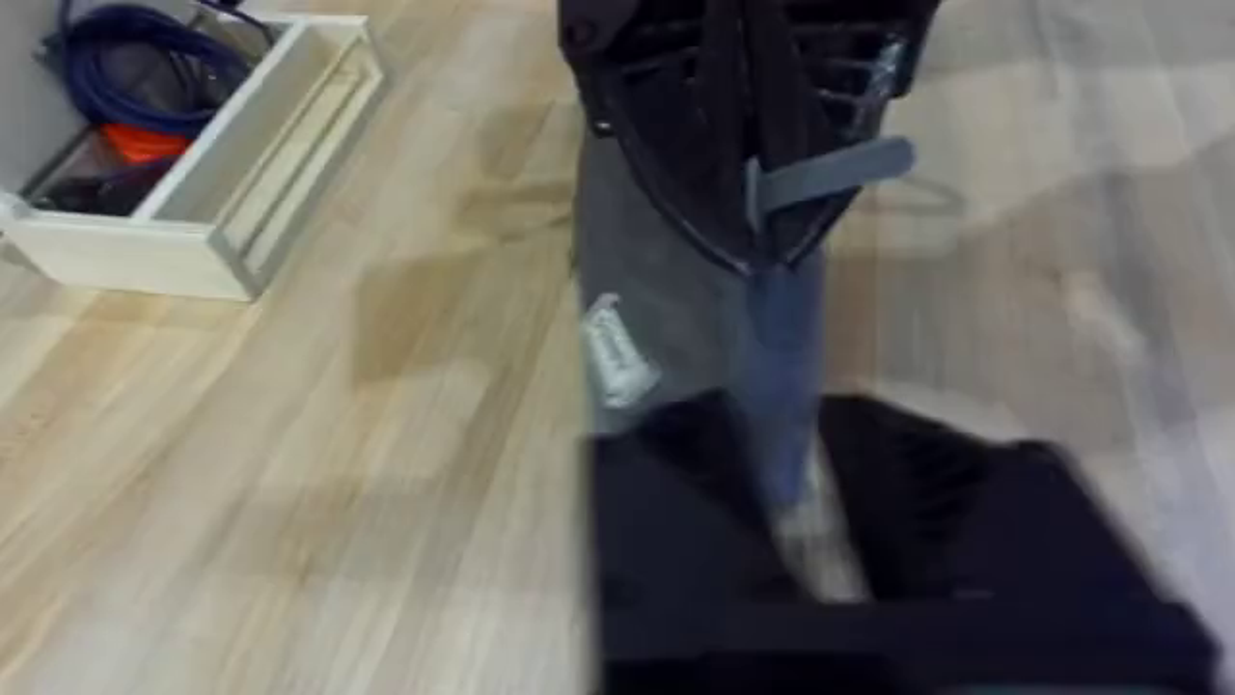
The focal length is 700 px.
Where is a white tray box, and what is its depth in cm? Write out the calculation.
Pixel: (213, 165)
Edges: (66, 285), (382, 77)
Span in the image = sqrt((382 - 66)^2 + (285 - 77)^2) = 378 px
True span: about 20.0 cm
Distance from the camera = focal length * true span / span in the image = 700 * 20.0 / 378 = 37.0 cm
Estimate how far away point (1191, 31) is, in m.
0.401
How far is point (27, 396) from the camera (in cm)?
31.0
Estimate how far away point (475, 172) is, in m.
0.376
